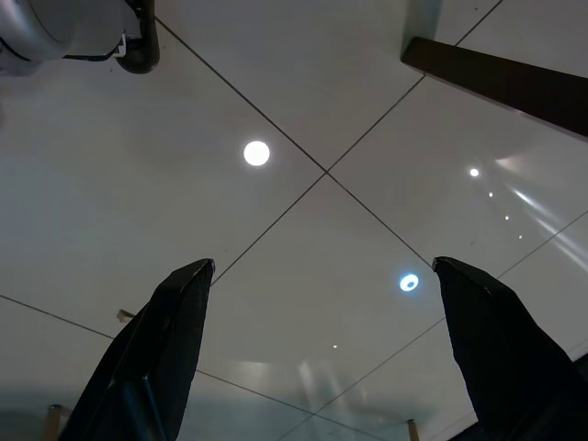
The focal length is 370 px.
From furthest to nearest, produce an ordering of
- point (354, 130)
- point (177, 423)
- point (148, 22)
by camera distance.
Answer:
point (354, 130) → point (148, 22) → point (177, 423)

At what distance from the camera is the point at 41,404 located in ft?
2.779

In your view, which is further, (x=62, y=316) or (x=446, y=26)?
(x=62, y=316)

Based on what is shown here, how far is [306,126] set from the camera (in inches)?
24.59

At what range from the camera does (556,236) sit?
2.881 feet

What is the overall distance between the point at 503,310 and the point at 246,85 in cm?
55.9

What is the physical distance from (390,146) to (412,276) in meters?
0.348

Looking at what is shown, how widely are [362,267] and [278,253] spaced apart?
0.645ft

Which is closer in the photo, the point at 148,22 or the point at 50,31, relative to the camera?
the point at 50,31

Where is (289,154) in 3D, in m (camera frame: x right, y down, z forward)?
(-0.007, -0.106, 0.648)

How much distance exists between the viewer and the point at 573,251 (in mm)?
909

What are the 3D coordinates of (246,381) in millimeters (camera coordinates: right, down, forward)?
(-120, 422, 943)

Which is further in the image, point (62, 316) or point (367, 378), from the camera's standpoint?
point (367, 378)

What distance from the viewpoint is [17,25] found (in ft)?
0.786

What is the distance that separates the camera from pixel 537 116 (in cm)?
35.2

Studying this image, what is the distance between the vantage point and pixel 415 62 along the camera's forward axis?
0.562 meters

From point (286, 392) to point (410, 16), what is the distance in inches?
36.14

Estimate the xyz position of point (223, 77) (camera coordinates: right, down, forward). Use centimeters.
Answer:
(-10.8, -21.2, 56.8)

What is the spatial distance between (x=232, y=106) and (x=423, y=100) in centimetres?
32.3

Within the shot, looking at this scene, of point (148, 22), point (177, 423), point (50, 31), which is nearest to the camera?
point (177, 423)

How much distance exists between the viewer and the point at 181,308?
83 mm

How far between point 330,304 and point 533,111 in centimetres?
61.0

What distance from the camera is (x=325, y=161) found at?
0.668 metres
